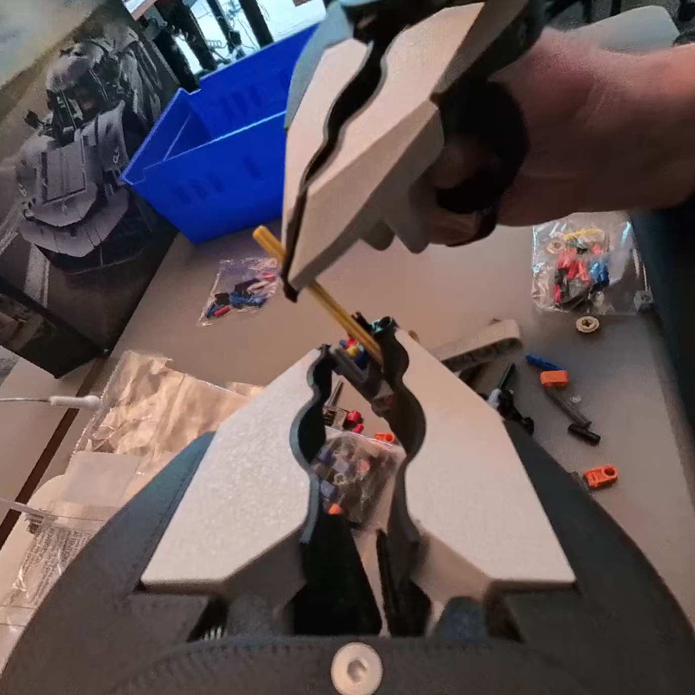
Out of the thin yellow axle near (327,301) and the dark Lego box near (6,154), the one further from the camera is the dark Lego box.
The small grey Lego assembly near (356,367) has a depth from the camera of 13.8 cm.
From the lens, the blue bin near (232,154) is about 42.9 cm away.
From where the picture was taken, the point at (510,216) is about 22.6 cm away.
